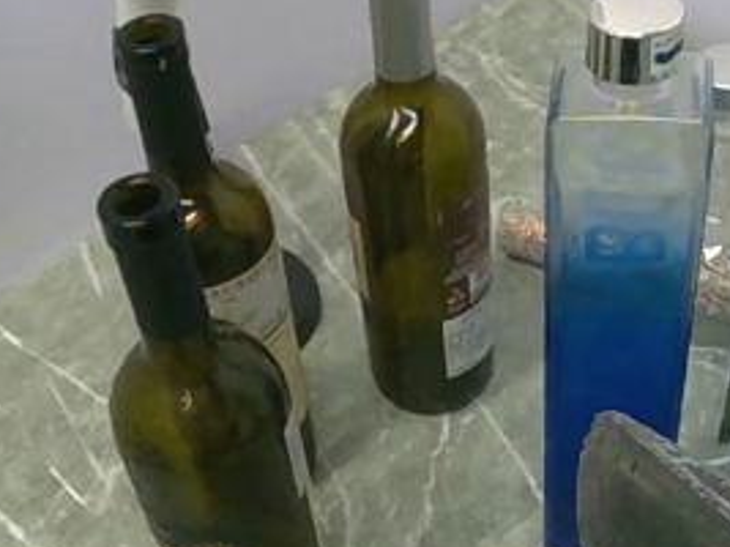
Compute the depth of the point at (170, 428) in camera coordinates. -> about 455 mm
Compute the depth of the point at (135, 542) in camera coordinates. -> about 658 mm
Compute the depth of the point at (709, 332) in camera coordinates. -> about 583 mm
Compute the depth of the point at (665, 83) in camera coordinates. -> about 435 mm
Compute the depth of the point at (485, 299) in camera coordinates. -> about 659 mm
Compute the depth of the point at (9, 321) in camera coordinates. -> about 798 mm
